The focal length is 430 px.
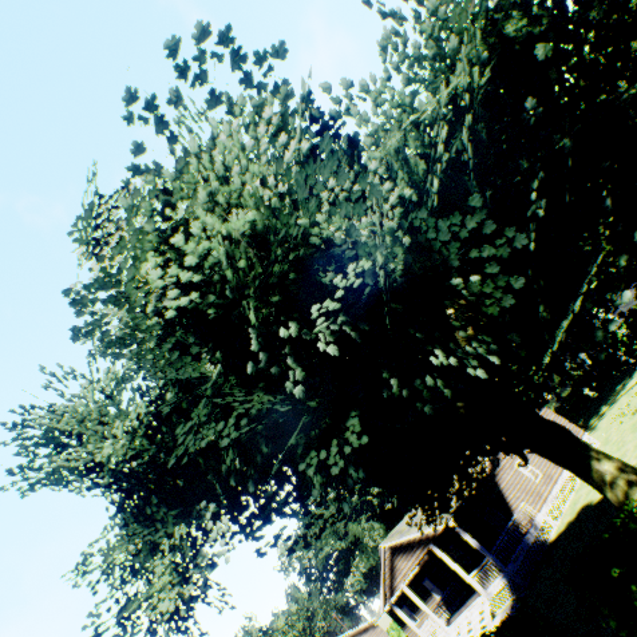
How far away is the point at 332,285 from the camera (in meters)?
5.11

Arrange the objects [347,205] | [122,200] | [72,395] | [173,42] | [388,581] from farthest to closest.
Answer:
[388,581], [72,395], [173,42], [122,200], [347,205]

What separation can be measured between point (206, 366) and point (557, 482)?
26.7 meters

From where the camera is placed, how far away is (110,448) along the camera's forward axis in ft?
21.7

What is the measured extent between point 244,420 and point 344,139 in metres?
4.52

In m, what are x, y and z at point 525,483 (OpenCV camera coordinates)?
(12.51, 10.07, 25.24)

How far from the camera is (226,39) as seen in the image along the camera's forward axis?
302 inches

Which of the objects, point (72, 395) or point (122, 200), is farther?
point (72, 395)

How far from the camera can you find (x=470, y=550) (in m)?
27.7

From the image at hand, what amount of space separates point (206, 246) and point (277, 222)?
1.05 m

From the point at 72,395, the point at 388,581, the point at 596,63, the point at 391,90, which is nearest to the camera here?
the point at 596,63

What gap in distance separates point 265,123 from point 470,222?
171 inches

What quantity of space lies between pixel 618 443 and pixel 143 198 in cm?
2828

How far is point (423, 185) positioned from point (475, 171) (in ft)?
3.50

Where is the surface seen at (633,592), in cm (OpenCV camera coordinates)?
(507, 441, 656)

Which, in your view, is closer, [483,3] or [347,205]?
[347,205]

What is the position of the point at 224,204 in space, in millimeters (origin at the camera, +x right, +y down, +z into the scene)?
(-1036, -1230, 4797)

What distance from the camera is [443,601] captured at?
28.0m

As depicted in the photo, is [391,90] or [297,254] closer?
[297,254]

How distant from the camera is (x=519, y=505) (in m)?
24.4

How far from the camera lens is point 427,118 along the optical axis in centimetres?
657

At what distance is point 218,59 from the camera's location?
7807mm

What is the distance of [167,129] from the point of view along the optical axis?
844 cm
